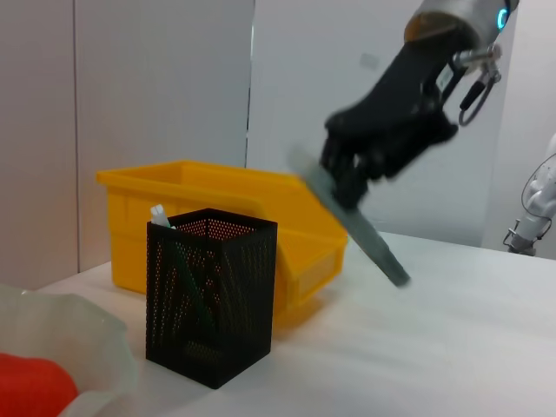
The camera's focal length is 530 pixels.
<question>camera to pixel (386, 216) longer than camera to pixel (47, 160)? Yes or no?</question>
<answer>Yes</answer>
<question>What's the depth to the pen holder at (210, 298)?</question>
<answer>364 mm</answer>
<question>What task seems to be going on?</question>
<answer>A robot arm seems to be moving a grey, flat-looking object near a yellow bin and a black mesh holder.</answer>
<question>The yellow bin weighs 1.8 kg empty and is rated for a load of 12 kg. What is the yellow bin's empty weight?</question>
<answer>1.8 kg</answer>
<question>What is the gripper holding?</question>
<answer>The dark gripper on the robot arm in view seems to be holding a long, flat, greyish object.</answer>
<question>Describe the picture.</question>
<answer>A robot arm holds a greyish object over a white table with a yellow bin, a black mesh holder with a pen-like item in it, and a pale bowl-like container with something red inside.</answer>
